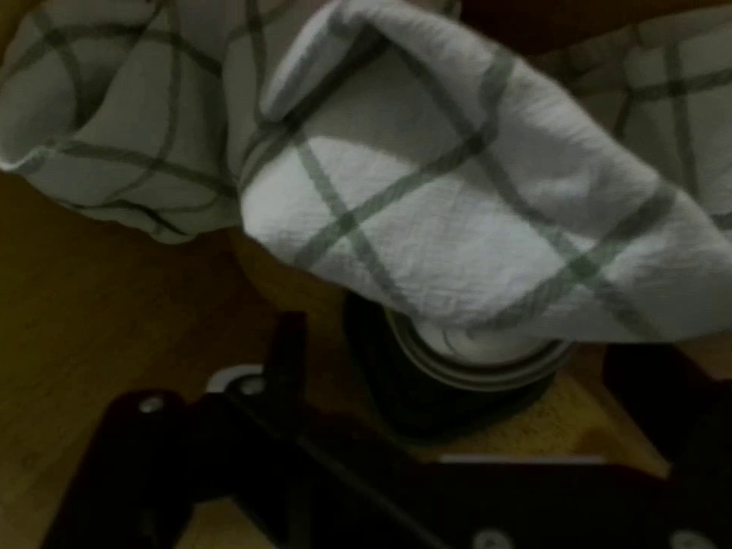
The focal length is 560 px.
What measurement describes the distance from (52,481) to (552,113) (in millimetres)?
200

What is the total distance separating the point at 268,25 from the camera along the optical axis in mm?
162

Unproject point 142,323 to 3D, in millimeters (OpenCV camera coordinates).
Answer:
(-97, 21, 240)

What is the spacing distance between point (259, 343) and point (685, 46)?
218mm

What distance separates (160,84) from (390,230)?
92 mm

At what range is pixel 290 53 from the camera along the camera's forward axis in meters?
0.137

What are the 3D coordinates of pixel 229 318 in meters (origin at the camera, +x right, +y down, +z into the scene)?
(-0.069, 0.022, 0.281)

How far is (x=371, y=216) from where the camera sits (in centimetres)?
13.1

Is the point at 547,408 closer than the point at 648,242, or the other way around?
the point at 648,242

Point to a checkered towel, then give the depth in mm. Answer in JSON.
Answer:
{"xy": [467, 222], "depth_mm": 127}

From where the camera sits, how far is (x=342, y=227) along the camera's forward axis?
0.132 m

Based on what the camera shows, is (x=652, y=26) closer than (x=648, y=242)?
No

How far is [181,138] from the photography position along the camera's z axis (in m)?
0.176

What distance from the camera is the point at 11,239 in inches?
7.24

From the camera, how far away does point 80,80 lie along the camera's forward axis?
0.156m

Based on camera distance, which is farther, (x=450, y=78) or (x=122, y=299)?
(x=122, y=299)

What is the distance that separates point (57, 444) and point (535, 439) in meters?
0.195

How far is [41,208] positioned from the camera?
7.50 inches
